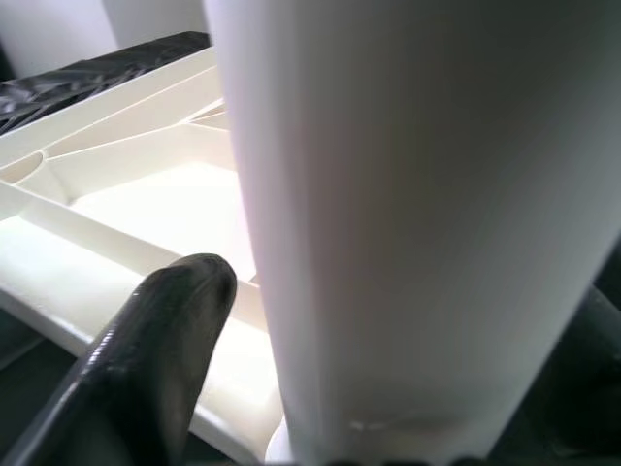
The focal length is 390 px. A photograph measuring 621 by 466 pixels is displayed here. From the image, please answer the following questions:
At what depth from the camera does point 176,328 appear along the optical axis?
0.218 feet

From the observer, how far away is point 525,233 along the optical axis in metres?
0.06

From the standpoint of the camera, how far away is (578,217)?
61mm

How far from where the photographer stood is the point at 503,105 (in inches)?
1.74

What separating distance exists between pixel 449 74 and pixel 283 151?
2.2 centimetres

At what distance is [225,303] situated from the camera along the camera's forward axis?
87mm

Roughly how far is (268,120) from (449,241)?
3.0 cm

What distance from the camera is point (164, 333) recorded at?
6.4 centimetres

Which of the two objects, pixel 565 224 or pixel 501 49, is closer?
pixel 501 49

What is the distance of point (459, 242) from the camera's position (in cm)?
5.5

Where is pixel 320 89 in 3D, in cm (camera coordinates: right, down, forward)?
(0.1, -1.7, 4.7)

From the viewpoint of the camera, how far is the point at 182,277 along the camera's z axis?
0.08 meters

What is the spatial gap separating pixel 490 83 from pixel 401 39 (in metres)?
0.01

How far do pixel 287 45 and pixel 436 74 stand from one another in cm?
1.7

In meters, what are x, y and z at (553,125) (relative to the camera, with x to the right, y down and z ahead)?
(0.029, -0.013, 0.047)

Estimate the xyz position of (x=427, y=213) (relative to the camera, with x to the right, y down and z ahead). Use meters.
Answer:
(0.016, -0.002, 0.053)

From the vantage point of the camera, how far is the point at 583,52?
0.04 metres

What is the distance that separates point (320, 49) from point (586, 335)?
0.06 meters
